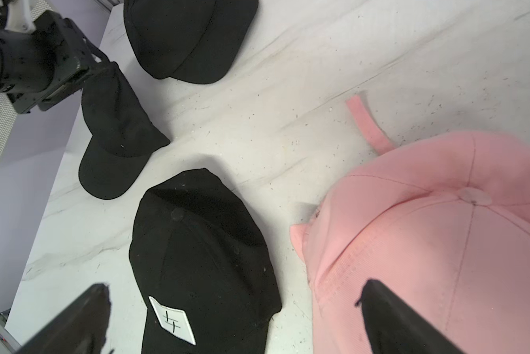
- In the image, does the white tag seen at (x=172, y=318) appear up or down from the black cap seen at (x=187, y=16)?
1) down
2) up
- 1) down
- To get the black cap seen at (x=187, y=16) over to the white tag seen at (x=172, y=318), would it have to move closer to the camera or farther from the camera?
1) closer
2) farther
- 1) closer
- Using the brim seen at (x=209, y=61) as the baseline, is the white tag seen at (x=172, y=318) farther from the camera or closer to it?
1) closer
2) farther
- 1) closer
